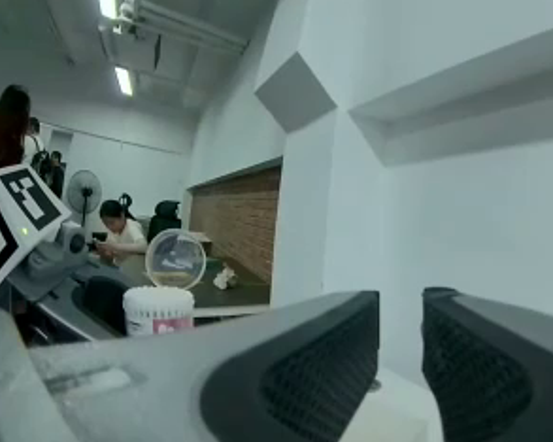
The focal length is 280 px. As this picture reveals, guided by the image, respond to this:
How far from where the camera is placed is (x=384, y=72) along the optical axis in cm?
63.5

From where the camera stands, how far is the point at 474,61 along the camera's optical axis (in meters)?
0.390

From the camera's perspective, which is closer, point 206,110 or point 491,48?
point 491,48

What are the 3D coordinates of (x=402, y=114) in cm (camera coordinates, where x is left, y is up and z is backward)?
(-36.3, 31.2, -74.5)

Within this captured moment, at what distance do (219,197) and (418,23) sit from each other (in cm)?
300.9

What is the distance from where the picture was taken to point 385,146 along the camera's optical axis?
33.28 inches

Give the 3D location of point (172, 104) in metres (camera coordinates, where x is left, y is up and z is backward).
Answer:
(2.263, 2.238, -5.860)

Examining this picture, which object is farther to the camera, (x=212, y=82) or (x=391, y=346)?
(x=212, y=82)

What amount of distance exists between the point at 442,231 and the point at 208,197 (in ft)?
12.113

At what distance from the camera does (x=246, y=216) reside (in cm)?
232.9

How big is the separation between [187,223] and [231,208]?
133.99 inches

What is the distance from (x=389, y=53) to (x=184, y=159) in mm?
5954

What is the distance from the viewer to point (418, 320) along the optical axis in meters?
0.705

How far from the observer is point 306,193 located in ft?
3.051

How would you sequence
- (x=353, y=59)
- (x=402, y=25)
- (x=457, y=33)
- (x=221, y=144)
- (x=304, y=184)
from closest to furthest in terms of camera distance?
(x=457, y=33)
(x=402, y=25)
(x=353, y=59)
(x=304, y=184)
(x=221, y=144)

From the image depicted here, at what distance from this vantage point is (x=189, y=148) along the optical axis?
20.027 ft

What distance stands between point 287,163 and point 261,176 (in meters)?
1.005

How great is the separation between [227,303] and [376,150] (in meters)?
0.976

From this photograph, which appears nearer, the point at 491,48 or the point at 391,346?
the point at 491,48

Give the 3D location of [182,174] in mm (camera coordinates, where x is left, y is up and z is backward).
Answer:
(1947, 872, -6120)

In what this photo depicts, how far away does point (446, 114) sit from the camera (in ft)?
2.028

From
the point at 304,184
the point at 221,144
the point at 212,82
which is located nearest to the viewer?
the point at 304,184

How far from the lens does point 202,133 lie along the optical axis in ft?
15.825
